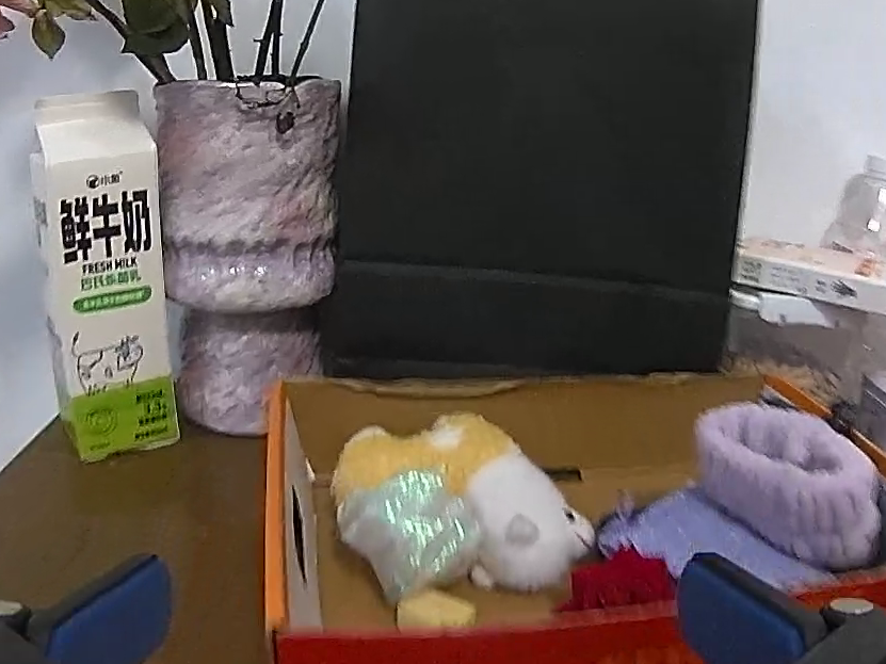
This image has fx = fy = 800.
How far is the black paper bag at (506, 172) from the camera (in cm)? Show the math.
True size ≈ 24.8 cm
Edges: (342, 156), (741, 196)
Size in the image = √((741 - 342)² + (196 - 156)²) = 401 px
Depth = focal length × true size / size in the image = 800 × 24.8 / 401 = 49.5 cm
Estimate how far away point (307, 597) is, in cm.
32.4
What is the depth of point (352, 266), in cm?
49.5
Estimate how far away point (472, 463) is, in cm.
41.1
